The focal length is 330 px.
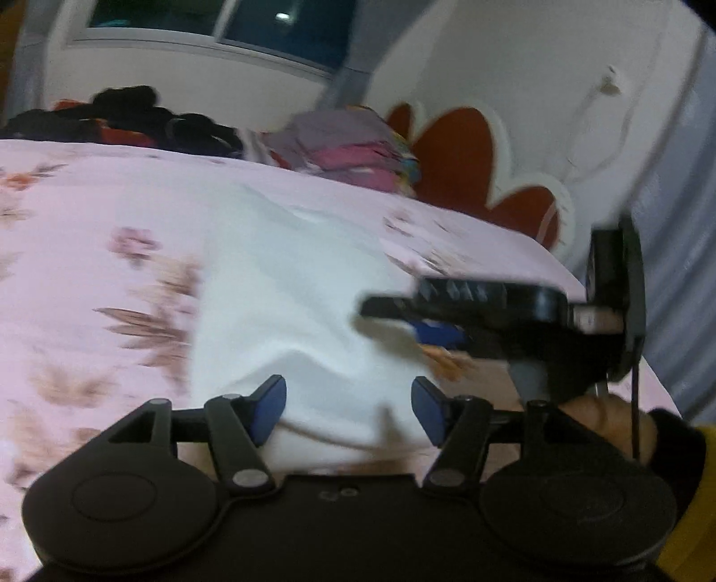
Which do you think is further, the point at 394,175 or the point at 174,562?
the point at 394,175

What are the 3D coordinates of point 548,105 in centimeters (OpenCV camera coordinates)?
(83.7, -83.2, 103.3)

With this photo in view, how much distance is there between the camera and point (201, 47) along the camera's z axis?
1.26 m

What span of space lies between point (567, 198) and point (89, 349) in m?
1.30

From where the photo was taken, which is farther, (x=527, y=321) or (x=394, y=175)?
(x=394, y=175)

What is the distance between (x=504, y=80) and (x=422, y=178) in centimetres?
68.7

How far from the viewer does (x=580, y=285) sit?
80.0 cm

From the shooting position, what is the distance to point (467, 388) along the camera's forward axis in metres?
0.30

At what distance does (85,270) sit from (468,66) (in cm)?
194.4

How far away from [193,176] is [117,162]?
0.12 metres

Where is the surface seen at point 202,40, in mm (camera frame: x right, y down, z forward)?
(-793, -1412, 1235)

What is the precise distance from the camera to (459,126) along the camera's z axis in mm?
1372

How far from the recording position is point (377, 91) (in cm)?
176.1

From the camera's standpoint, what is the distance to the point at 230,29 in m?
1.26

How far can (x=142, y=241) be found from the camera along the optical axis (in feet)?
0.85

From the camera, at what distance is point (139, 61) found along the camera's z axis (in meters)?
1.14

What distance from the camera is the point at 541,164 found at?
1.10 meters

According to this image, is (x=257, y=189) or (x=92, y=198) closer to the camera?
(x=92, y=198)

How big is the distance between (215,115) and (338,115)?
695 mm

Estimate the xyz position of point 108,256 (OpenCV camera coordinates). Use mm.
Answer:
(-205, -40, 227)

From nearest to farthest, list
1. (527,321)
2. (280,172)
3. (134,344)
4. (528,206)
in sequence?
(527,321) < (134,344) < (280,172) < (528,206)

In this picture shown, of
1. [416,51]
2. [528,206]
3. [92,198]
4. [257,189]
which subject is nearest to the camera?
[92,198]

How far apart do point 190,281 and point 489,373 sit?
1.020 feet
